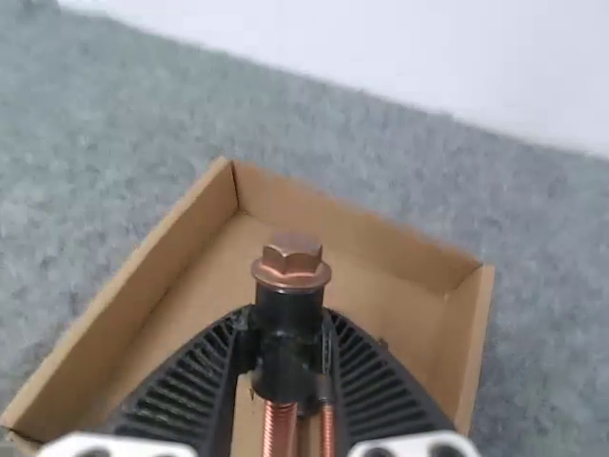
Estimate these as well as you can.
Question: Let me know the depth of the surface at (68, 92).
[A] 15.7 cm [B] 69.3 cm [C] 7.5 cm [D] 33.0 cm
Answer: D

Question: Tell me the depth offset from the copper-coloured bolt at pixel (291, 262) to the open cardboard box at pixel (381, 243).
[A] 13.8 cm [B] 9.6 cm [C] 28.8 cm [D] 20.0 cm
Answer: A

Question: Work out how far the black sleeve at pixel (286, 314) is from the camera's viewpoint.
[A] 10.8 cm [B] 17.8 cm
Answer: A

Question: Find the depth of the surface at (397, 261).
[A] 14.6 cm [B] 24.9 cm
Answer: B

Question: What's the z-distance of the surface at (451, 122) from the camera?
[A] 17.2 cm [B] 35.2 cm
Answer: B

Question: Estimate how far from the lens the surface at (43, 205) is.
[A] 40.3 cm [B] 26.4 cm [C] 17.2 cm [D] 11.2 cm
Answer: B

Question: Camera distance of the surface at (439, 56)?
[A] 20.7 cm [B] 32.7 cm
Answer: B

